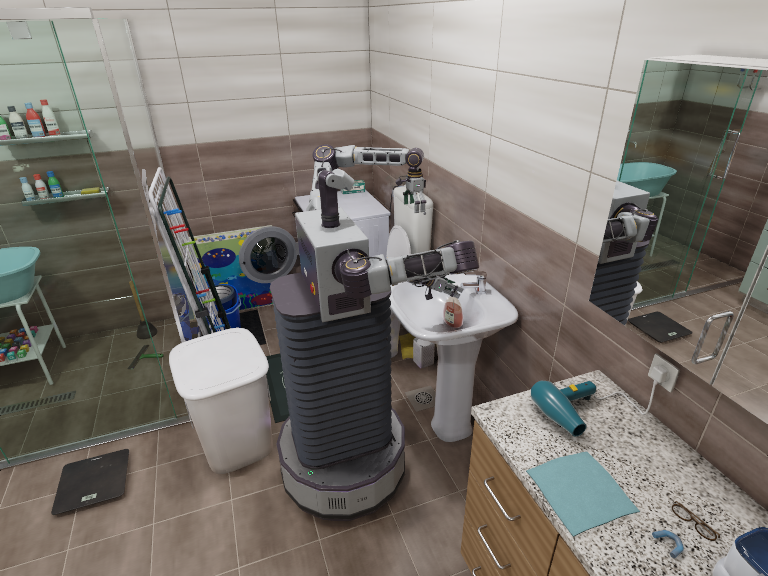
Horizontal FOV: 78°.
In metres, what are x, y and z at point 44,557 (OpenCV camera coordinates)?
(-1.418, 1.125, 1.993)

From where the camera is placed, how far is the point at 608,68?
139.1 centimetres

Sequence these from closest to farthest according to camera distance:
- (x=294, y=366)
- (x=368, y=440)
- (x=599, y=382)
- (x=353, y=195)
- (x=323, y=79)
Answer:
1. (x=599, y=382)
2. (x=294, y=366)
3. (x=368, y=440)
4. (x=323, y=79)
5. (x=353, y=195)

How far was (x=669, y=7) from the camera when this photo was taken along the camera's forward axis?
118.4 cm

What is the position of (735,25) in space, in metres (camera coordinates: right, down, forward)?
(0.774, -0.578, 1.051)

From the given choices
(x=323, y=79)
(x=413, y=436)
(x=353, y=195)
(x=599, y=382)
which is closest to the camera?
(x=599, y=382)

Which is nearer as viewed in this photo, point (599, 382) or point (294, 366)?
point (599, 382)

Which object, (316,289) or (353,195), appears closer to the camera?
(316,289)

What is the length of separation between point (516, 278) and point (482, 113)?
0.725 m

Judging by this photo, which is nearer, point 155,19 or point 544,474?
point 544,474

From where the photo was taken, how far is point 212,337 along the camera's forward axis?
7.867 ft

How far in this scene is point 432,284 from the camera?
78.95 inches

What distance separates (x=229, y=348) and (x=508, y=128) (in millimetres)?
1608

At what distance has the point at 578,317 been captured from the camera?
5.629ft

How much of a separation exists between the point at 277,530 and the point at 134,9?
111.25 inches

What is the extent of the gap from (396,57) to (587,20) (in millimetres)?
1565

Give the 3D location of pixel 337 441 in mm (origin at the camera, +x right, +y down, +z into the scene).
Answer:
(-196, 648, 2014)

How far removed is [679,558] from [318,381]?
120.5 cm

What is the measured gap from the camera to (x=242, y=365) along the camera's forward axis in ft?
7.220

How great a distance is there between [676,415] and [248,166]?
9.328 ft

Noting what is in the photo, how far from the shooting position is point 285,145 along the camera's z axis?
10.757ft

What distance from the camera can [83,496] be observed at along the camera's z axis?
7.273ft

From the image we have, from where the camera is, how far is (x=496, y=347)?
2317 millimetres
